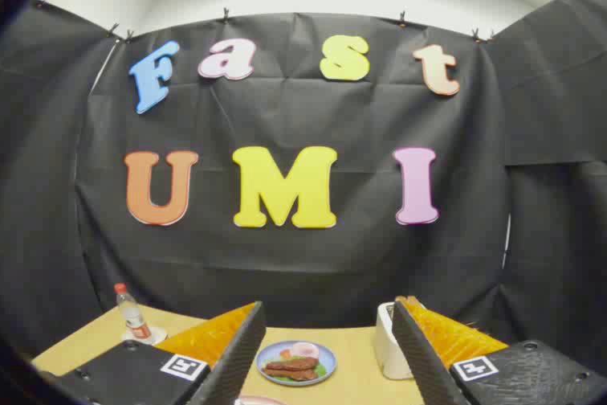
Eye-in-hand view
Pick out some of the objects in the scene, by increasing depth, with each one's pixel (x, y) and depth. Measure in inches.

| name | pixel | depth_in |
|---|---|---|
| white toaster | [393, 365] | 17.2 |
| blue plate | [327, 364] | 20.3 |
| orange letter | [140, 165] | 30.9 |
| blue letter | [157, 66] | 32.2 |
| pink letter | [230, 59] | 33.5 |
| yellow letter | [307, 180] | 34.3 |
| pink letter | [417, 208] | 35.5 |
| yellow letter | [344, 59] | 35.7 |
| black curtain | [364, 88] | 35.9 |
| orange letter | [433, 60] | 36.8 |

